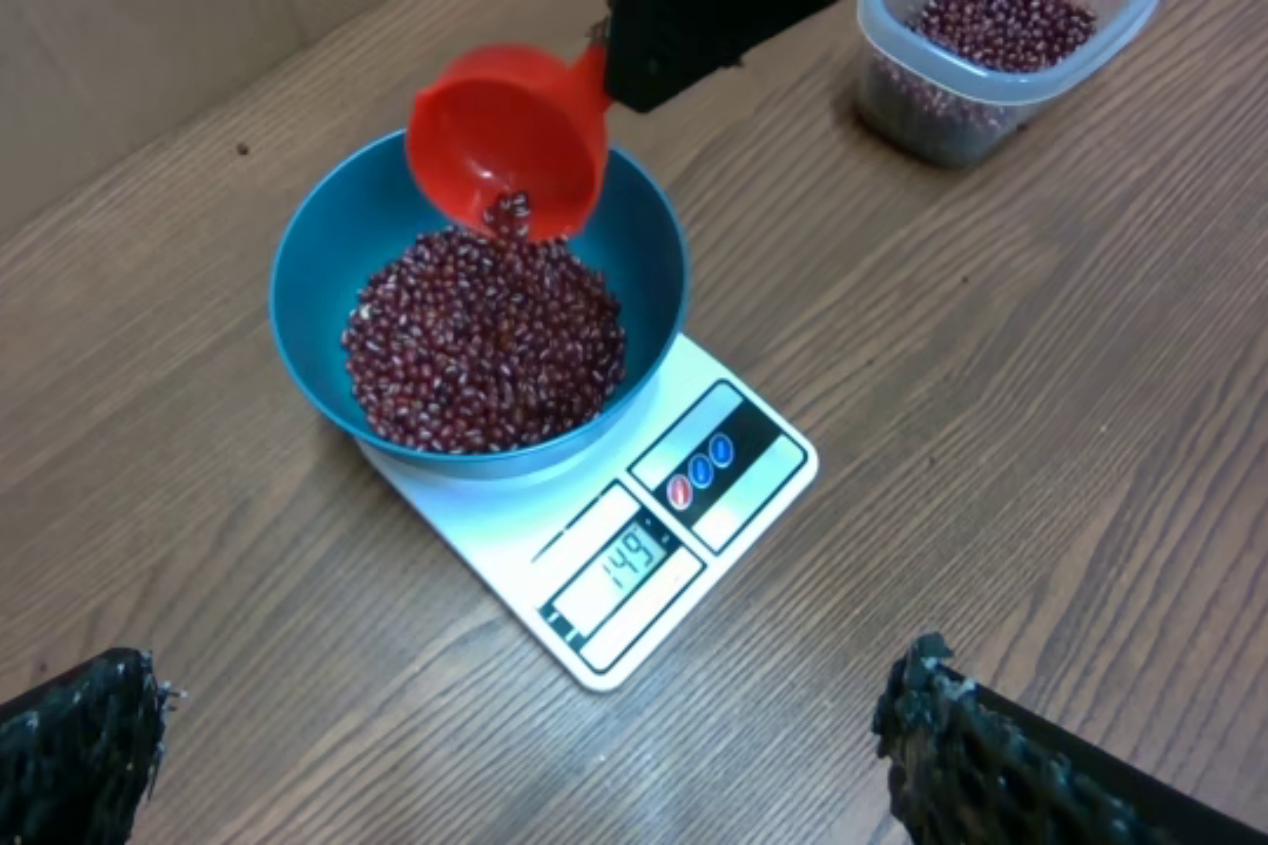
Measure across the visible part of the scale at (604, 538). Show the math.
Physical span ≈ 15.0 cm
Edges: (479, 576), (703, 352)
Span in pixels = √((703 − 479)² + (576 − 352)²) = 317 px
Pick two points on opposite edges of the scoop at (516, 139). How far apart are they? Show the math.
Physical span ≈ 6.4 cm
Edges: (407, 139), (606, 139)
Span in pixels = 606 − 407 = 199 px
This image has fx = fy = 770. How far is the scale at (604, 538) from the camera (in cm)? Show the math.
Depth = focal length × physical span / span in pixels = 770 × 15.0 / 317 = 36.4 cm
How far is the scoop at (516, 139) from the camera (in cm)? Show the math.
Depth = focal length × physical span / span in pixels = 770 × 6.4 / 199 = 24.8 cm
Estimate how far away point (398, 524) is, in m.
0.365
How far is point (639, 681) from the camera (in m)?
0.328
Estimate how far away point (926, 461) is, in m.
0.363
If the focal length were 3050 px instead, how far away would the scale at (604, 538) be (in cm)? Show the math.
Depth = focal length × physical span / span in pixels = 3050 × 15.0 / 317 = 144.3 cm
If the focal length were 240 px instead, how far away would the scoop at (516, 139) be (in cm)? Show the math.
Depth = focal length × physical span / span in pixels = 240 × 6.4 / 199 = 7.7 cm
